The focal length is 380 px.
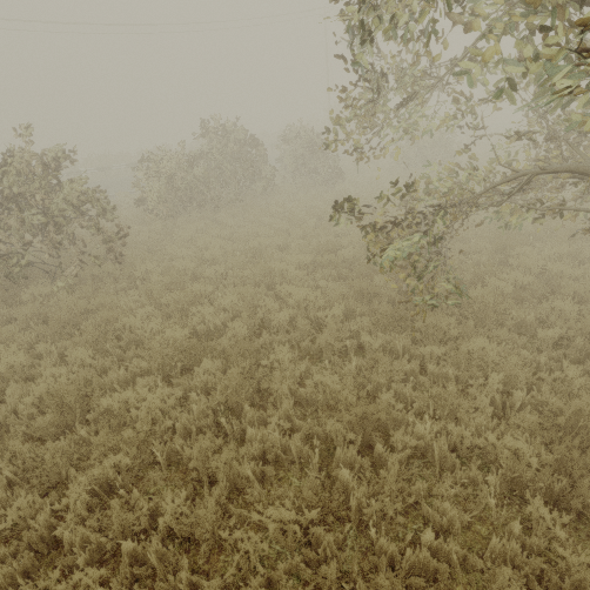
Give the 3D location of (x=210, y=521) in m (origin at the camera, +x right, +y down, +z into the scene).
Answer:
(-0.81, 2.17, 3.56)

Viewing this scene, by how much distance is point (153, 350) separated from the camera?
6.02 m

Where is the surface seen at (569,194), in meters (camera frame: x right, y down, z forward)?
(9.46, -3.46, 13.38)

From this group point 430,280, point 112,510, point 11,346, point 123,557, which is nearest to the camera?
point 123,557

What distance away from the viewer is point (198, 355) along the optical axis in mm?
6011

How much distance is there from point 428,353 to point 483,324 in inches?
49.2

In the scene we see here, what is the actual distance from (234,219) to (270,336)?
28.1ft

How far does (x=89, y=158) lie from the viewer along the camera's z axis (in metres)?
29.5

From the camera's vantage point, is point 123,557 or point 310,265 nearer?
point 123,557

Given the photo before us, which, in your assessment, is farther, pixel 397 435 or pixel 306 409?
pixel 306 409

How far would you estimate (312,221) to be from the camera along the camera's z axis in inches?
498

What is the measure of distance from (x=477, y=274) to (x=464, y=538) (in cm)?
541

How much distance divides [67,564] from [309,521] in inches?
92.0

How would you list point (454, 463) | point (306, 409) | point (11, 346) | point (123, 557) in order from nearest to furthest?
point (123, 557) → point (454, 463) → point (306, 409) → point (11, 346)

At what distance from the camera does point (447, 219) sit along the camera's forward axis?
6.01 meters

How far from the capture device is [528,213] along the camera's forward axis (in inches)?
243

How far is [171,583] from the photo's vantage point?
3261 mm

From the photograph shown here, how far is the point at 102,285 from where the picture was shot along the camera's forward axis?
29.3 ft

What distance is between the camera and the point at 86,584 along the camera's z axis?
125 inches

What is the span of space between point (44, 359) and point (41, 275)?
14.7 ft

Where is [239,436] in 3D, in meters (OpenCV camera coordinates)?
(-0.74, 1.86, 4.90)

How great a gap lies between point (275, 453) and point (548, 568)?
8.96 ft

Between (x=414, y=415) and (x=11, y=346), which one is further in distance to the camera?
(x=11, y=346)
